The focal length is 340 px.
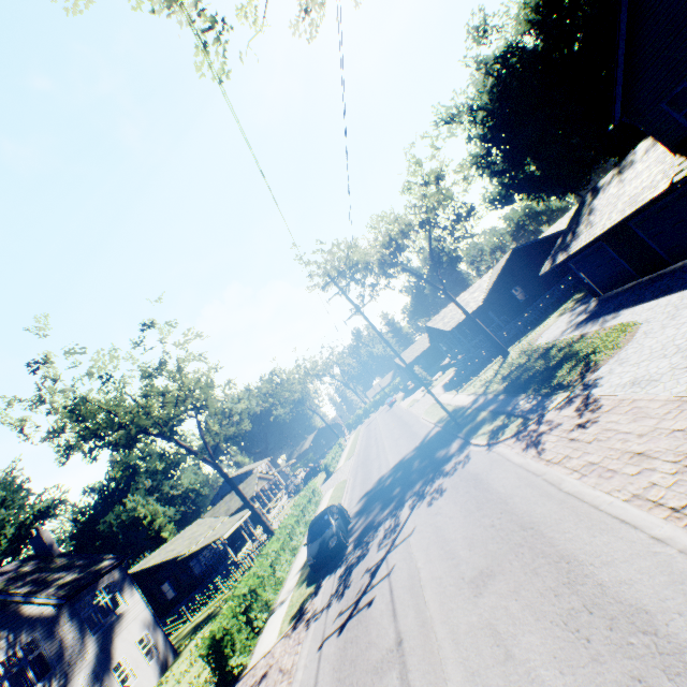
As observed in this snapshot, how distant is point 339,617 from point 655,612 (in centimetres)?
915

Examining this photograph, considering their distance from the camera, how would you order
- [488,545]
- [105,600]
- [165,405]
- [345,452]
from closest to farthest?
[488,545] < [105,600] < [165,405] < [345,452]

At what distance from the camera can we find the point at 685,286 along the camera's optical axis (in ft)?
45.3

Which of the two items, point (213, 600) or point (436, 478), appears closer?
point (436, 478)

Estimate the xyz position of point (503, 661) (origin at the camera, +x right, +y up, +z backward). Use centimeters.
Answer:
(268, -532, -574)

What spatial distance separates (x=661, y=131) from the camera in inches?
541

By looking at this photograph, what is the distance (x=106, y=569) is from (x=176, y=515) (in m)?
53.1

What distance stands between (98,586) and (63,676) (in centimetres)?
462

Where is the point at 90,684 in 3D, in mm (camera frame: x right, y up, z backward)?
(-12706, -17131, -17266)

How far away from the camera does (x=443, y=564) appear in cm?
939

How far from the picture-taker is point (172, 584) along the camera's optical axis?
111 ft

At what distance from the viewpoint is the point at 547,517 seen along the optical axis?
314 inches

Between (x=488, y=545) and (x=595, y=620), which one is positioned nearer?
(x=595, y=620)

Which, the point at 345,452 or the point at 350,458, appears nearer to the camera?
the point at 350,458

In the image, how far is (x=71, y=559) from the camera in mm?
23031

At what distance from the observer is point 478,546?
894 cm

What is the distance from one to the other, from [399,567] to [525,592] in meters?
5.23

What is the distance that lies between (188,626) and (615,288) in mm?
39512

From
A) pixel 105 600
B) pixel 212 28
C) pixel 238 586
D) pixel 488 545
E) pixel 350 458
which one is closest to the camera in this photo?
pixel 212 28

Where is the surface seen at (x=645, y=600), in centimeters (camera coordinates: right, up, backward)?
(437, -372, -496)

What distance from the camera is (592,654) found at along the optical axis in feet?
16.0

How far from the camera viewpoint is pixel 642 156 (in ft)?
59.2

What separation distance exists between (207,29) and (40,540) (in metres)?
32.1
